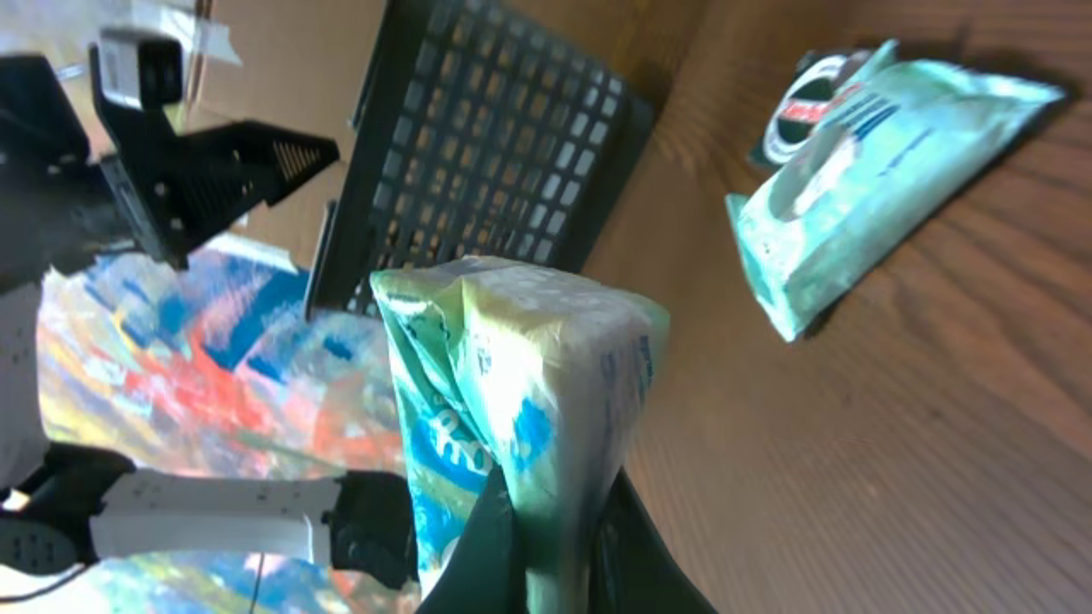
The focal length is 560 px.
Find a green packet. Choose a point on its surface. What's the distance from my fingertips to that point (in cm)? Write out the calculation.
Where the fingertips would meet: pixel (539, 507), depth ≈ 9.5 cm
Green packet: pixel (927, 116), depth ≈ 19.6 cm
Ahead = object depth - fingertip depth = 19.6 - 9.5 = 10.1 cm
Right of the fingertips ≈ 13.9 cm
Down from the fingertips ≈ -10.2 cm
Total distance = √(ahead² + right² + down²) = √(10.1² + 13.9² + (-10.2)²) = 20.0 cm
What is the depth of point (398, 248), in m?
0.599
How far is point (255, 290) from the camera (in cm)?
105.0
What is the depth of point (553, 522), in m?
0.071
